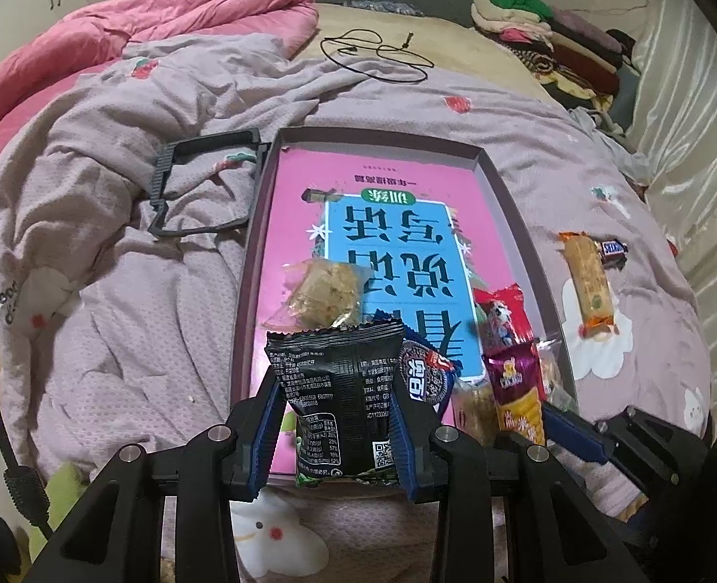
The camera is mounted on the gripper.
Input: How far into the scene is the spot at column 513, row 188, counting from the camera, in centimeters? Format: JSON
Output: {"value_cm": 32.3}
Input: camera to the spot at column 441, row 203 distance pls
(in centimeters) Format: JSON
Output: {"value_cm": 28.5}
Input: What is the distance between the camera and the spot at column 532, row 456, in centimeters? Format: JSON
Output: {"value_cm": 6.5}
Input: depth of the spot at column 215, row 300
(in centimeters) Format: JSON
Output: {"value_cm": 21.1}
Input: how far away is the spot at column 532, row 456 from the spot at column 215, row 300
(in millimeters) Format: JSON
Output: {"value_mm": 215}
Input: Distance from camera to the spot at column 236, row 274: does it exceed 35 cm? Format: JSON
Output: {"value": false}
